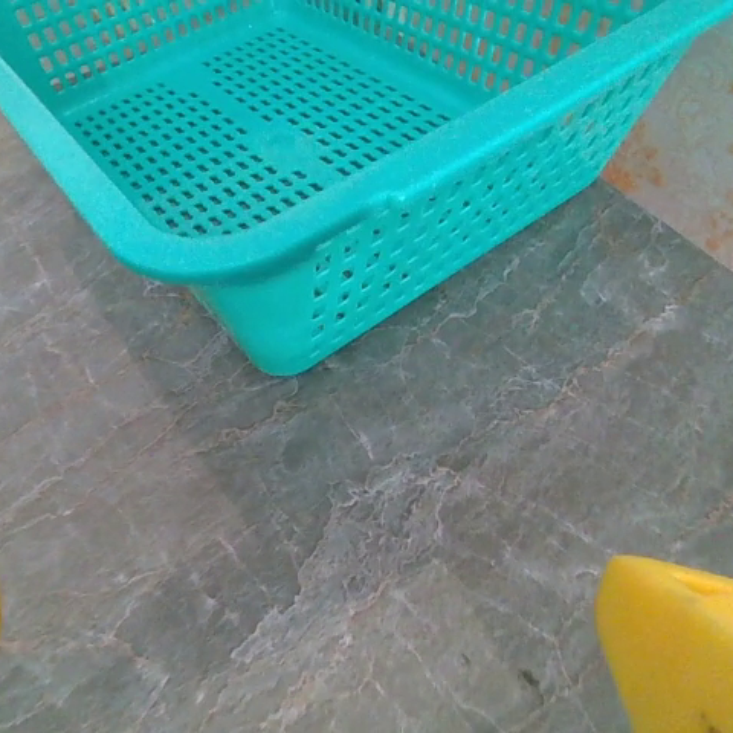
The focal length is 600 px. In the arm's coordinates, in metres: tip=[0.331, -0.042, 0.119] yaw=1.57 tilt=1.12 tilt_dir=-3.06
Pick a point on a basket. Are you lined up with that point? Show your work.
Basket: at (300, 161)
Where the gripper would land if lowered straight down: (356, 695)
Error right in the picture ≈ -0.014 m
Error up in the picture ≈ 0.262 m
Picture right, in the arm's axes = (cos(yaw), sin(yaw)) = (cos(1.57), sin(1.57)) = (0.001, 1.000)
Picture up, in the arm's axes = (-sin(yaw), cos(yaw)) = (-1.000, 0.001)
Move = error right × picture right + error up × picture up = -0.014 × (0.001, 1.000) + 0.262 × (-1.000, 0.001) = (-0.262, -0.014) m
Goal = tip + move = (0.331, -0.042) + (-0.262, -0.014) = (0.069, -0.056) m
Distance to move = √((-0.262)² + (-0.014)²) = 0.262 m
Lined up (within 0.02 m)? 0.262 ≥ 0.02, so no
